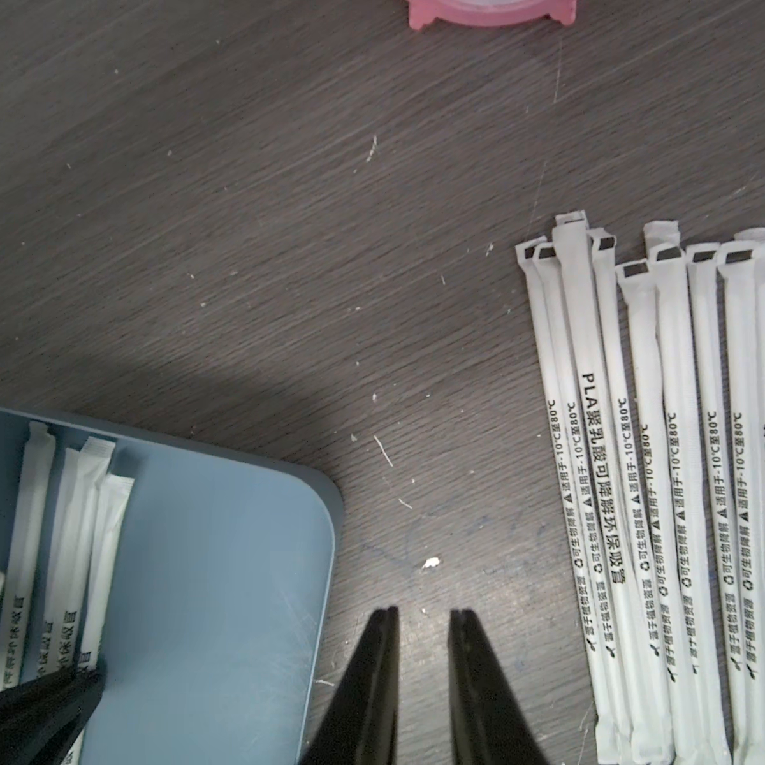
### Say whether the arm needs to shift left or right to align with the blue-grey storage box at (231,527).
left

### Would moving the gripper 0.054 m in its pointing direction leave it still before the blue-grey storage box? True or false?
true

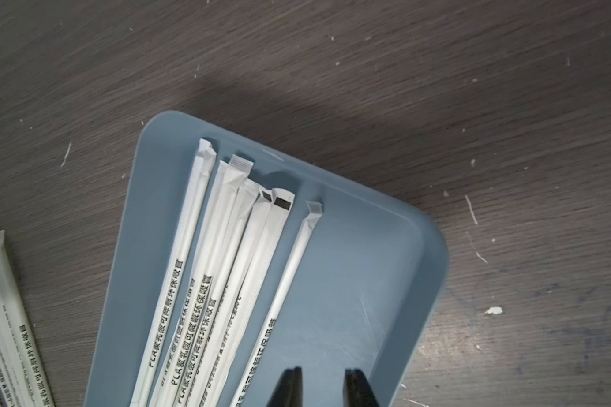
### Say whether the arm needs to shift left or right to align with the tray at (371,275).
right

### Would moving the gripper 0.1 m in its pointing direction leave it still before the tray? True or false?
false

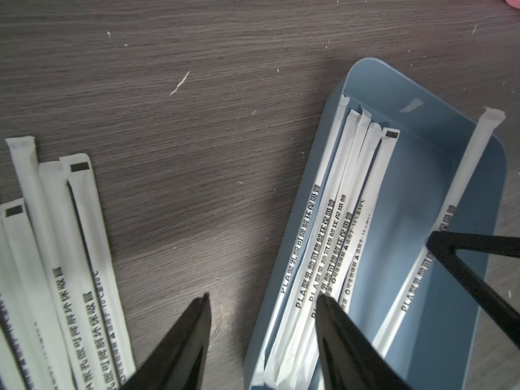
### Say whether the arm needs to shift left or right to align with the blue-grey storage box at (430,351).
right

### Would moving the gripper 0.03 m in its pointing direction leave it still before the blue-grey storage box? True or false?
true

